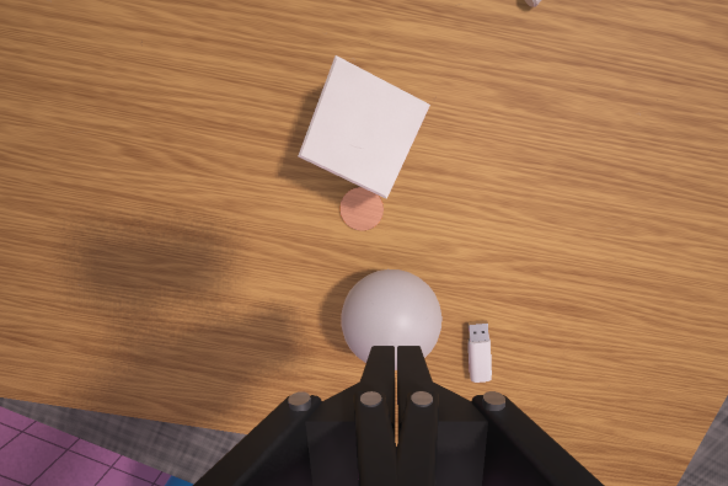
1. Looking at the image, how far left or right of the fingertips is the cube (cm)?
Left by 1.5 cm
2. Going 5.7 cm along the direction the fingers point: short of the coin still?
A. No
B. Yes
B.
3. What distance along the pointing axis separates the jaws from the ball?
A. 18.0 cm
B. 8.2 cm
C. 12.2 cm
B.
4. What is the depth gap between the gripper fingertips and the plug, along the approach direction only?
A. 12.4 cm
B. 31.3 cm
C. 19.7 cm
A.
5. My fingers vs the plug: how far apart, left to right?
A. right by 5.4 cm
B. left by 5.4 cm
A.
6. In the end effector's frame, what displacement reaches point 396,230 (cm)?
Right by 0.1 cm / up by 0.9 cm / forward by 13.6 cm
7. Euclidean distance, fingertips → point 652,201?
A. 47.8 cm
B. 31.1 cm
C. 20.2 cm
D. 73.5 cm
C.
